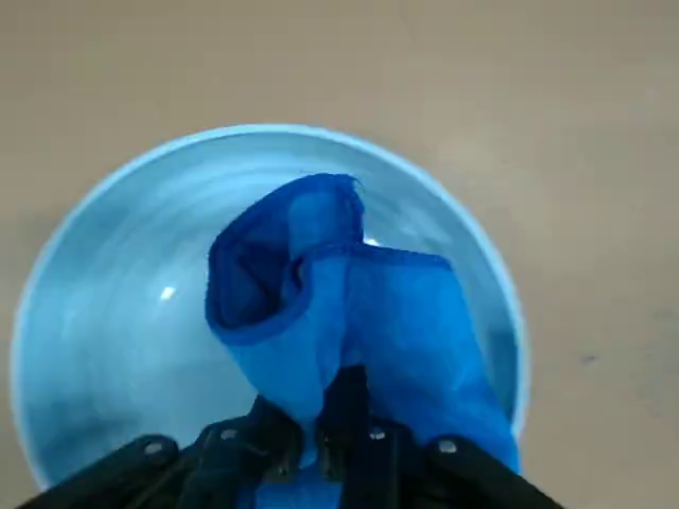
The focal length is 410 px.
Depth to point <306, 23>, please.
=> 0.169 m
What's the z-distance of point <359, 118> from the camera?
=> 0.174 m
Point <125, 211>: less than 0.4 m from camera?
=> yes
